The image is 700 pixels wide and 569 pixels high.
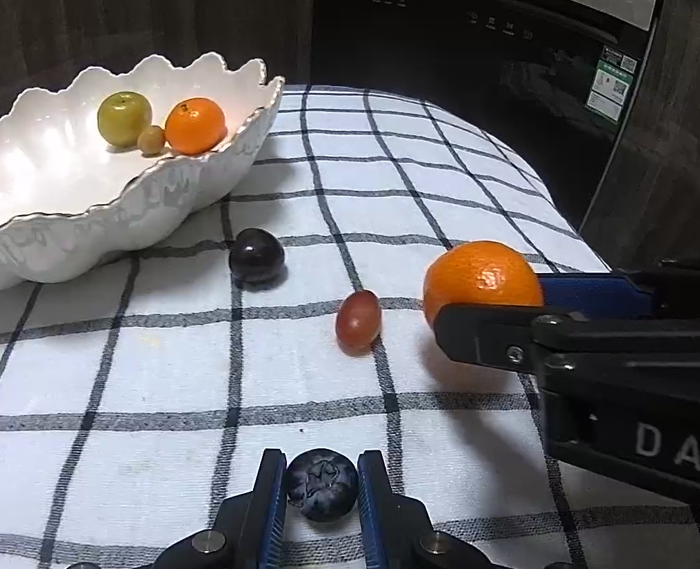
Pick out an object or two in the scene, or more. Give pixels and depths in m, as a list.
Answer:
- red grape (358,321): 0.172 m
- blueberry (321,485): 0.104 m
- green fruit (125,118): 0.284 m
- small mandarin (196,126): 0.276 m
- dark plum (256,257): 0.193 m
- black appliance door (478,38): 0.488 m

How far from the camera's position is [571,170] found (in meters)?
0.473

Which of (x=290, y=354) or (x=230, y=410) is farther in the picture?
(x=290, y=354)

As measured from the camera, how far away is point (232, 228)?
9.37 inches

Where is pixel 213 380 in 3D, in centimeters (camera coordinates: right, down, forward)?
(-5.4, 3.7, 15.9)

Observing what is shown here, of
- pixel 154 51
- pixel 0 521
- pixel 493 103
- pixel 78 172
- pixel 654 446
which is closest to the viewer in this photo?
pixel 654 446

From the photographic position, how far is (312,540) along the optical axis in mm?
114

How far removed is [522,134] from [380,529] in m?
0.551

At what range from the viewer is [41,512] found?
0.105 m

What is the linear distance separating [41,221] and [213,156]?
0.083 meters

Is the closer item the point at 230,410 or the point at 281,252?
the point at 230,410

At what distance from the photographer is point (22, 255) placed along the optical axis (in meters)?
0.138

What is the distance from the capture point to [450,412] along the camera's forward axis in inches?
6.14

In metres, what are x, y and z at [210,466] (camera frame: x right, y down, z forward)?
(-0.048, 0.062, 0.131)

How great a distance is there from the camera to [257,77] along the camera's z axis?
10.98 inches

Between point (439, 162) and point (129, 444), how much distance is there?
0.286m

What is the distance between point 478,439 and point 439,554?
87 mm

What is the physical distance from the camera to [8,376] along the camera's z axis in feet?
0.484
